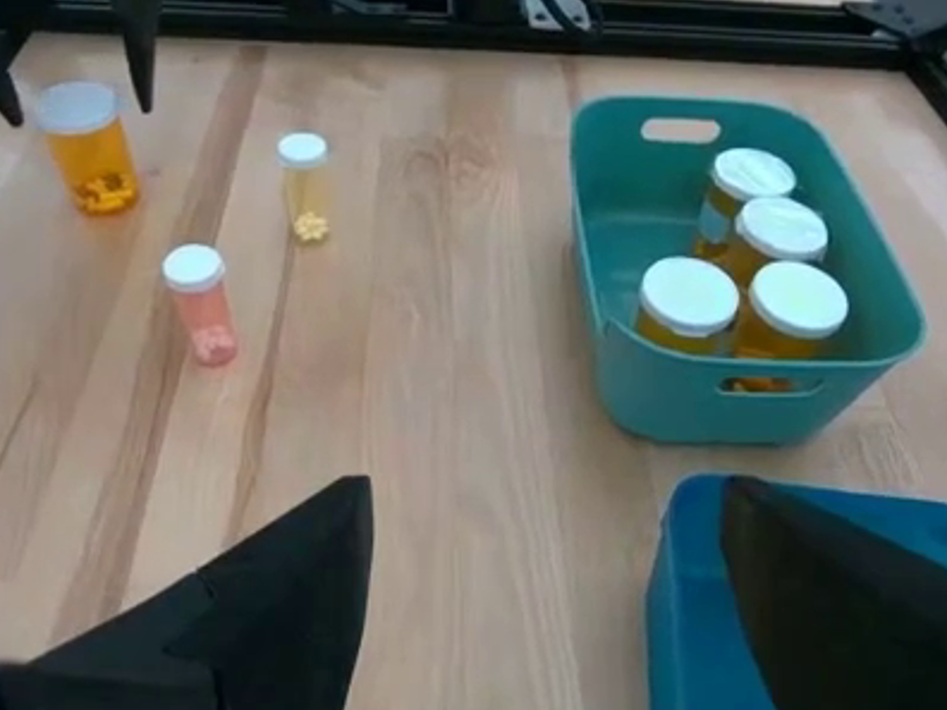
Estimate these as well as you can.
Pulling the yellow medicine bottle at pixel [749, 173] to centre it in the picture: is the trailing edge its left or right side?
Right
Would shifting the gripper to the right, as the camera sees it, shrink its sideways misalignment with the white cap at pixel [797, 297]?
Yes
